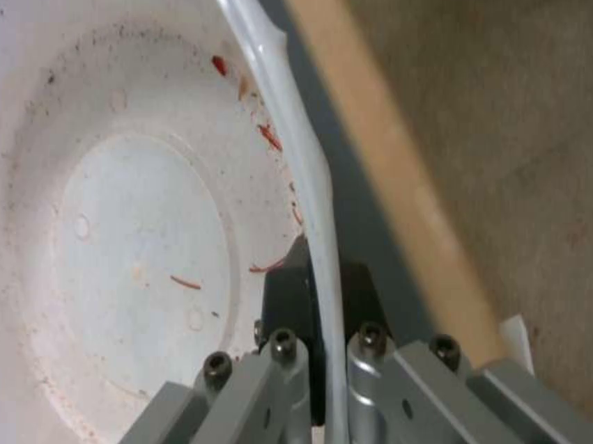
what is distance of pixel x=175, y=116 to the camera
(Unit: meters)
0.174 m
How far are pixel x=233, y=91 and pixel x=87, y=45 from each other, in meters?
0.077 m
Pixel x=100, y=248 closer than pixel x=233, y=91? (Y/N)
N
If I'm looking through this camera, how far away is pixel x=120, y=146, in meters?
0.181 m
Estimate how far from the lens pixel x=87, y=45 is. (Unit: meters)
0.165 m
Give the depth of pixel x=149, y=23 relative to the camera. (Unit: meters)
0.157 m
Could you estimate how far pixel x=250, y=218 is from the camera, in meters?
0.176 m
